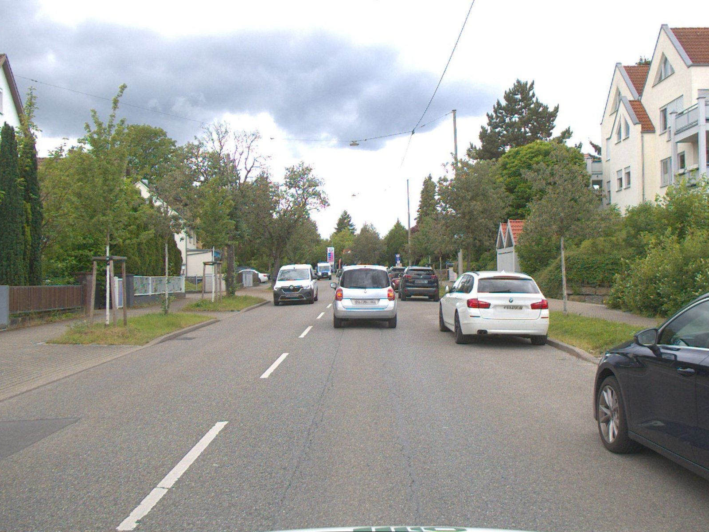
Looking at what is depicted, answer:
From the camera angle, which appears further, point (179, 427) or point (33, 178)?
point (33, 178)

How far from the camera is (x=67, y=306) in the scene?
2228 cm

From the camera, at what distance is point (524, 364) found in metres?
11.7

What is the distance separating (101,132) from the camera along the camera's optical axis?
56.5 ft

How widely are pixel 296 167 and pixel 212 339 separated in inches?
1474

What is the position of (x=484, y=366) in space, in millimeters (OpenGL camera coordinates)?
(2091, -1534, -11457)

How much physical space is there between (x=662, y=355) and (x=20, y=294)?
18.0 metres

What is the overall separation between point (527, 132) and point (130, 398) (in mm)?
62198

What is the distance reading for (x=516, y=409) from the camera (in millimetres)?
7893

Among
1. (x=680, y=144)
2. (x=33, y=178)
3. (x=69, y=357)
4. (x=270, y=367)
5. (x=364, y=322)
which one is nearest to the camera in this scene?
(x=270, y=367)

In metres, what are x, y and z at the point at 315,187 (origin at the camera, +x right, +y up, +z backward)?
(-2.84, 5.42, -52.09)

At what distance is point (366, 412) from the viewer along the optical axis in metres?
7.66

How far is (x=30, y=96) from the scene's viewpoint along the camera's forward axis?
2115cm

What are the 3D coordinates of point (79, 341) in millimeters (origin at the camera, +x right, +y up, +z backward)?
(-6083, -1593, -16011)

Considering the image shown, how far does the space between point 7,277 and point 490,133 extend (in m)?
50.9

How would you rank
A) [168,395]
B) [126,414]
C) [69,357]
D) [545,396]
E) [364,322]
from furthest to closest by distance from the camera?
[364,322], [69,357], [168,395], [545,396], [126,414]

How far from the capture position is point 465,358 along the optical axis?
12.5m

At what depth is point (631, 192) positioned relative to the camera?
40.3m

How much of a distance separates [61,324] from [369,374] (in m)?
13.2

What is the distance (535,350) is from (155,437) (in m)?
8.71

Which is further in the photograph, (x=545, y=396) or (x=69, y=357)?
(x=69, y=357)

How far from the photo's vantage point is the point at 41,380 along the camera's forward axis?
11.1m

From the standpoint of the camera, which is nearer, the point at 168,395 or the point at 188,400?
the point at 188,400
